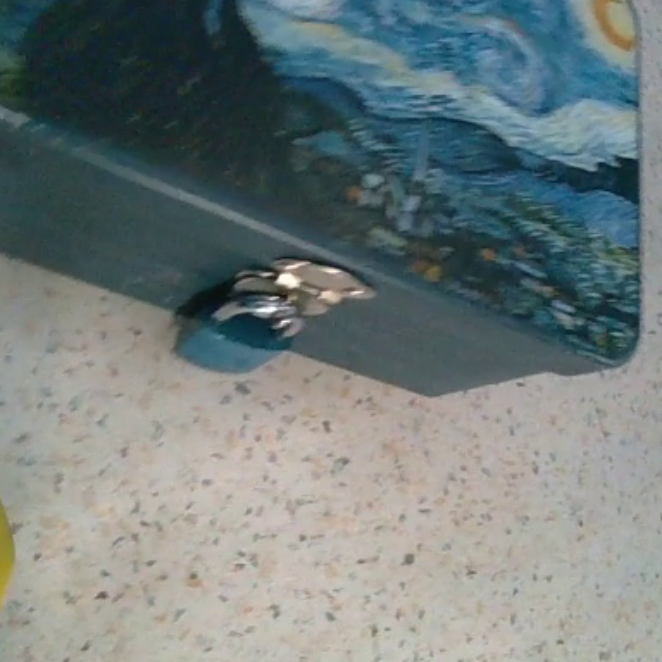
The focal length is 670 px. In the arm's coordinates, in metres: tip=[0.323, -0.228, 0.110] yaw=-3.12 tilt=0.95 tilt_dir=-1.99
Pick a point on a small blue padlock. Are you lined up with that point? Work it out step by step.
Small blue padlock: pixel (250, 321)
Where the gripper would land if lowered straight down: (151, 531)
Offset right in the image ≈ 0.013 m
Offset up in the image ≈ 0.051 m
Image right, in the arm's axes = (cos(yaw), sin(yaw)) = (cos(-3.12), sin(-3.12)) = (-1.000, -0.022)
Image up, in the arm's axes = (-sin(yaw), cos(yaw)) = (0.022, -1.000)
Move = offset right × image right + offset up × image up = 0.013 × (-1.000, -0.022) + 0.051 × (0.022, -1.000) = (-0.012, -0.051) m
Goal = tip + move = (0.323, -0.228) + (-0.012, -0.051) = (0.311, -0.279) m
Distance to move = √((-0.012)² + (-0.051)²) = 0.052 m
Lined up (within 0.02 m)? 0.052 ≥ 0.02, so no
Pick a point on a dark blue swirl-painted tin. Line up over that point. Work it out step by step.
Dark blue swirl-painted tin: pixel (185, 80)
Where the gripper would land if lowered straight down: (151, 531)
Offset right in the image ≈ -0.022 m (as if seen from straight overhead; perspective puts the point's pixel right of the landing spot)
Offset up in the image ≈ 0.079 m
Image right, in the arm's axes = (cos(yaw), sin(yaw)) = (cos(-3.12), sin(-3.12)) = (-1.000, -0.022)
Image up, in the arm's axes = (-sin(yaw), cos(yaw)) = (0.022, -1.000)
Move = offset right × image right + offset up × image up = -0.022 × (-1.000, -0.022) + 0.079 × (0.022, -1.000) = (0.024, -0.079) m
Goal = tip + move = (0.323, -0.228) + (0.024, -0.079) = (0.347, -0.307) m
Distance to move = √(0.024² + (-0.079)²) = 0.083 m
Already lined up (within 0.02 m)? 0.083 ≥ 0.02, so no
